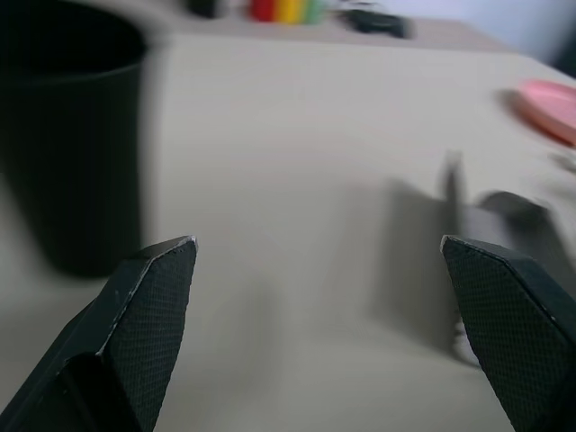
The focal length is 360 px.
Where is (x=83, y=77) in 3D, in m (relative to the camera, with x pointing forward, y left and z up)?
(0.106, 0.061, 0.042)

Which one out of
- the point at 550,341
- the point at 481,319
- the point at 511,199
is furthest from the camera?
the point at 511,199

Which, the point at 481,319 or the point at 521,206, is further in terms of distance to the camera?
the point at 521,206

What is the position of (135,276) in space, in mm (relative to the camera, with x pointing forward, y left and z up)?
(68, 29, -11)

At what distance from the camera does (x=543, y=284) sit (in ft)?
0.221

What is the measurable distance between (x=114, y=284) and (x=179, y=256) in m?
0.024

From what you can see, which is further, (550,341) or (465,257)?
(465,257)

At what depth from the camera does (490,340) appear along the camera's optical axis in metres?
0.077

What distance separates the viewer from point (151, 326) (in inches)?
2.76

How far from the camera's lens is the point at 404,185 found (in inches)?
12.05

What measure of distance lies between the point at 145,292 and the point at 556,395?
7.5 centimetres

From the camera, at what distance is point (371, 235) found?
0.827ft

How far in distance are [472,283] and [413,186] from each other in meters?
0.237

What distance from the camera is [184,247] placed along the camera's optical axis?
0.313 feet

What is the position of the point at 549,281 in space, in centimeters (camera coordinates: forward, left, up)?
(6.8, -5.1, -1.2)

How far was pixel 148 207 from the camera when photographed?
22.2 centimetres

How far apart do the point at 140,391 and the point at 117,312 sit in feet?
0.053

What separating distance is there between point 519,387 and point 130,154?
144 millimetres

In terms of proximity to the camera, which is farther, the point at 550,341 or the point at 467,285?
the point at 467,285

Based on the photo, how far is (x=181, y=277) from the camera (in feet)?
0.296

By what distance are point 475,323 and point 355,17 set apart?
70.2cm

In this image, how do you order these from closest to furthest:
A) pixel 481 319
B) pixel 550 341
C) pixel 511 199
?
1. pixel 550 341
2. pixel 481 319
3. pixel 511 199

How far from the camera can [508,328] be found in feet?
0.231
